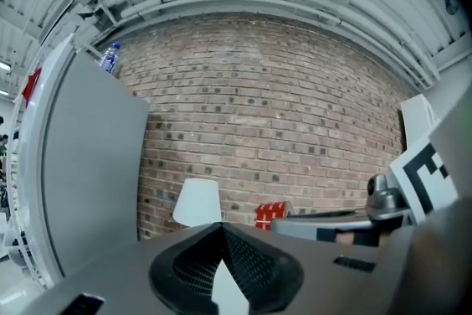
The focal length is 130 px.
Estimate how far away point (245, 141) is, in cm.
66.4
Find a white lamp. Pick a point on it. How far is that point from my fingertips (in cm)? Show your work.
Where the fingertips would meet: at (229, 220), depth ≈ 11.0 cm
White lamp: at (197, 203), depth ≈ 47.8 cm
Ahead = object depth − fingertip depth = 47.8 − 11.0 = 36.8 cm
Right of the fingertips ≈ -9.8 cm
Down from the fingertips ≈ 10.9 cm
Straight-line distance = √(ahead² + right² + down²) = √(36.8² + (-9.8)² + 10.9²) = 39.6 cm
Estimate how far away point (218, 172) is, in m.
0.67
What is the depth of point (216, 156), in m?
0.68
